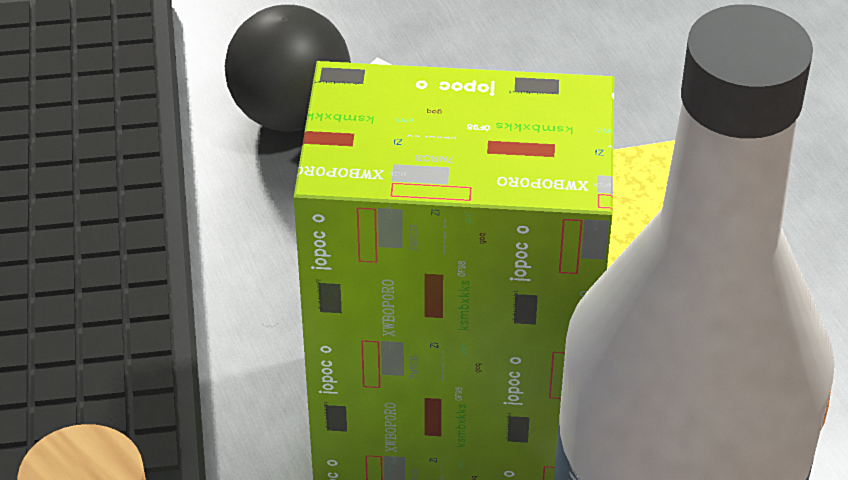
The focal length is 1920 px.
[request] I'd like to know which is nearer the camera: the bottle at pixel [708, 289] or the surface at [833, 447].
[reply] bottle at pixel [708, 289]
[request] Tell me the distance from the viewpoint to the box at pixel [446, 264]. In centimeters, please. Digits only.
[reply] 64.5
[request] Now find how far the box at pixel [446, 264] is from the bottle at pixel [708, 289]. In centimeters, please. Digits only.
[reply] 15.9
